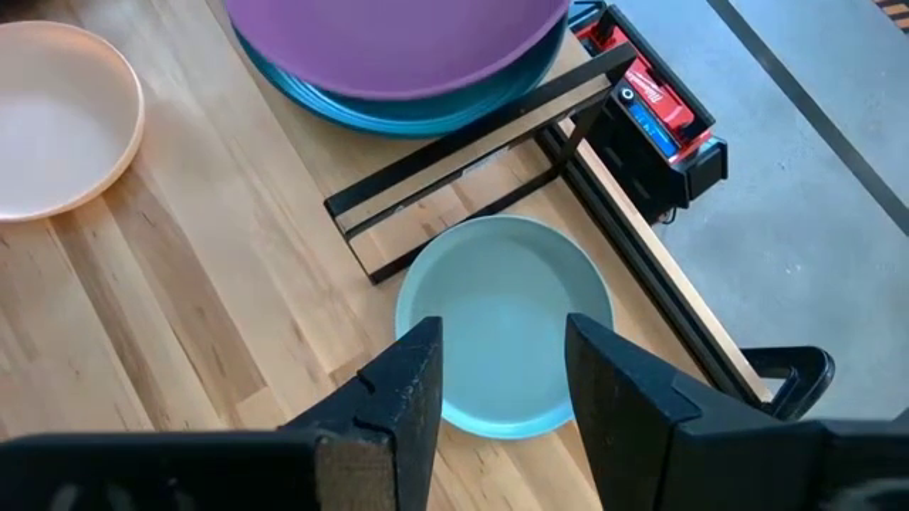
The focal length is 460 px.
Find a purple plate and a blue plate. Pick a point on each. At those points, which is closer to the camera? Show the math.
Purple plate: pixel (392, 48), depth ≈ 28.8 cm
Blue plate: pixel (500, 277), depth ≈ 41.5 cm
Comparison: 28.8 < 41.5
Closer: purple plate
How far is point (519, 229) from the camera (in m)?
0.416
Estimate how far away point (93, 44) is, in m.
0.426
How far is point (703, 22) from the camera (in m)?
1.610
